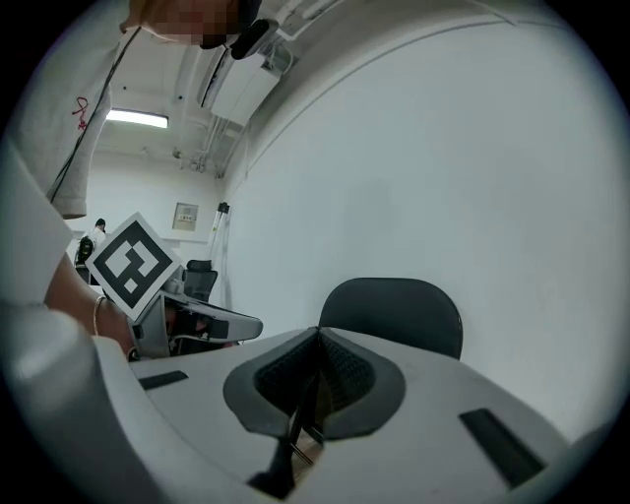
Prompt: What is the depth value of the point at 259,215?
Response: 116.7 centimeters

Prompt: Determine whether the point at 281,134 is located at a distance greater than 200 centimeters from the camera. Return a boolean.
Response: false

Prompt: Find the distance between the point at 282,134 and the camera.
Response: 105.0 centimeters

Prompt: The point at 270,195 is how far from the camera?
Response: 105.6 centimeters

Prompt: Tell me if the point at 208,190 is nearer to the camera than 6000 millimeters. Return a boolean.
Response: true

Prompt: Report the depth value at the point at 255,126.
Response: 167.8 centimeters

